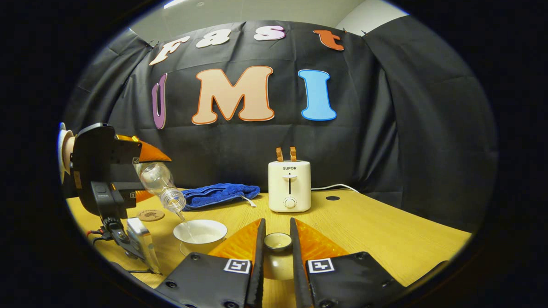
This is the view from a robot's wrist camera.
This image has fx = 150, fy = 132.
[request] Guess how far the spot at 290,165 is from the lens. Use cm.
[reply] 42.4
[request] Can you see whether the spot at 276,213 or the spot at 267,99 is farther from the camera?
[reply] spot at 267,99
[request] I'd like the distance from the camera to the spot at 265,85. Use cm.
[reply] 66.6
